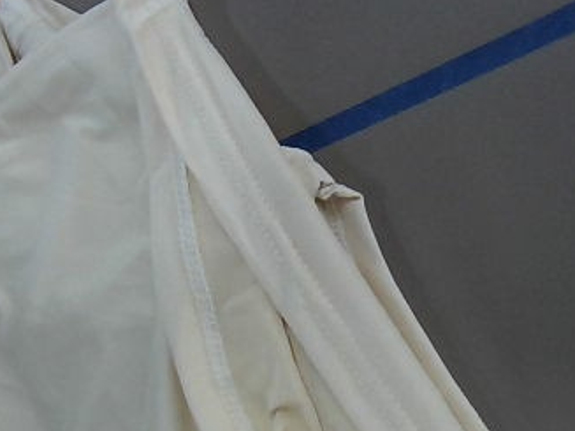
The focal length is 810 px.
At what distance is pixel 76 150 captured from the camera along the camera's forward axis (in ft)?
1.117

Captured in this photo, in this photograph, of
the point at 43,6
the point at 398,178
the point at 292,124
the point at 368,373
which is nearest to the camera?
the point at 368,373

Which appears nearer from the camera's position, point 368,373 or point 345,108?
point 368,373

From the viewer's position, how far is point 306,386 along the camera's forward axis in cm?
28.0

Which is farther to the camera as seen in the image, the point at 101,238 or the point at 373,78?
the point at 101,238

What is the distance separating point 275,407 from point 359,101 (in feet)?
0.386

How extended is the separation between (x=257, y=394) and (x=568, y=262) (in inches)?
4.57

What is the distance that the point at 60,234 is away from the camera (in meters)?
0.341

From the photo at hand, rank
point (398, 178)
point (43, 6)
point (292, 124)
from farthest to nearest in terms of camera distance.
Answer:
point (43, 6) > point (292, 124) > point (398, 178)

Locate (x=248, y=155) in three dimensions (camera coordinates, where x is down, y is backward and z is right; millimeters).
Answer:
(-21, -289, -13)

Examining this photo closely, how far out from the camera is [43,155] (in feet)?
1.143

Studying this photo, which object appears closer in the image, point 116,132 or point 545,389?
point 545,389

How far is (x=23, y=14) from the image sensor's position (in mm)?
370

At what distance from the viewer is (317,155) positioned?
0.314 m

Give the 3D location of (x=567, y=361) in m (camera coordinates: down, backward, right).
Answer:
(0.049, -0.267, 0.095)

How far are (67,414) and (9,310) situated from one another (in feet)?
0.169

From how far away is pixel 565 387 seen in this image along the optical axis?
0.266 metres

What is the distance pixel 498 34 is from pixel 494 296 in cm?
9.3

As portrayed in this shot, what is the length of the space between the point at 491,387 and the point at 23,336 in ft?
0.642

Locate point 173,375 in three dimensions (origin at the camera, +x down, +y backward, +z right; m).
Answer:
(0.060, -0.303, -0.042)

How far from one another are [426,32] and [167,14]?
9.9 centimetres

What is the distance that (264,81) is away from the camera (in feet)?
1.077

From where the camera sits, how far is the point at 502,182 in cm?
28.2
